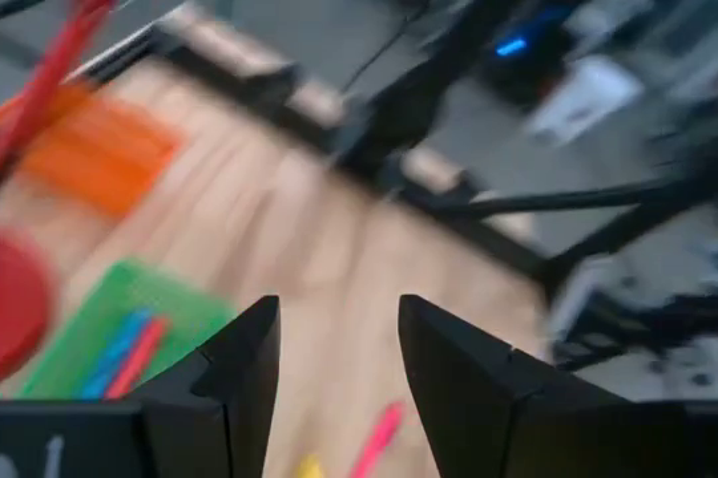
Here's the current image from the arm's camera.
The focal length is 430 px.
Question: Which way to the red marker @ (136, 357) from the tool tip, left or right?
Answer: left

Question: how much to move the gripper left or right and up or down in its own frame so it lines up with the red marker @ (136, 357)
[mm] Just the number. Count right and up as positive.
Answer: -154, -161

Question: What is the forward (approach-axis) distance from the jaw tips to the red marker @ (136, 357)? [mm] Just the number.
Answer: 212

